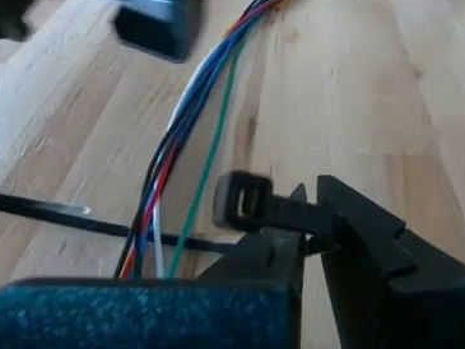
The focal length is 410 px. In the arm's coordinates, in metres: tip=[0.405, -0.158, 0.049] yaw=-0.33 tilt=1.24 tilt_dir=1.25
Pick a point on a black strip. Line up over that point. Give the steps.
Black strip: pixel (28, 208)
Where the gripper would land: (305, 301)
Offset right in the picture ≈ -0.120 m
Offset up in the picture ≈ 0.044 m
Picture right, in the arm's axes = (cos(yaw), sin(yaw)) = (cos(-0.33), sin(-0.33)) = (0.946, -0.324)
Picture up, in the arm's axes = (-sin(yaw), cos(yaw)) = (0.324, 0.946)
Move = offset right × picture right + offset up × picture up = -0.120 × (0.946, -0.324) + 0.044 × (0.324, 0.946) = (-0.099, 0.081) m
Goal = tip + move = (0.405, -0.158) + (-0.099, 0.081) = (0.306, -0.077) m
Distance to move = √((-0.099)² + 0.081²) = 0.128 m
Already lined up (within 0.02 m)? 0.128 ≥ 0.02, so no
